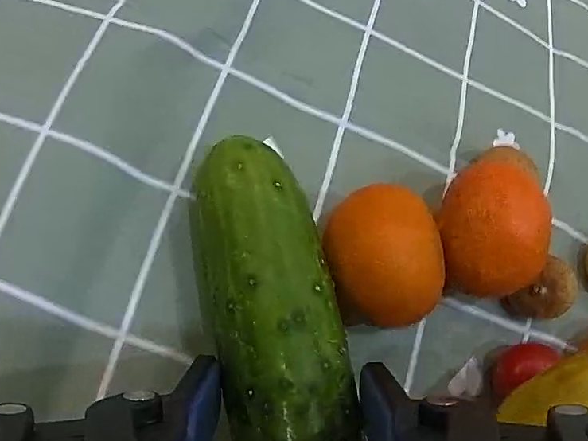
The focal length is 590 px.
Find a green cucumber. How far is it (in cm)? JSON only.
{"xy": [269, 306], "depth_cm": 15.1}
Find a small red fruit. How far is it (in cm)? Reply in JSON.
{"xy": [521, 363], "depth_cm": 19.0}
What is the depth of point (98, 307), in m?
0.168
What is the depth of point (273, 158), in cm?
17.2
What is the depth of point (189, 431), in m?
0.103
